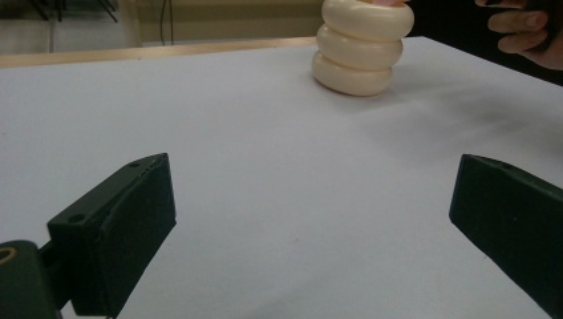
The z-distance from the camera to pixel (389, 35) is 30 cm.
The straight-line distance between pixel (162, 303) and pixel (303, 153) is 15 cm.
Taking depth into account, pixel (389, 35) and pixel (102, 36) are 269 cm apart.
The segment joining pixel (35, 235) and pixel (331, 196) has a length of 18 cm.
Pixel (452, 237) sits 19 cm from the camera.
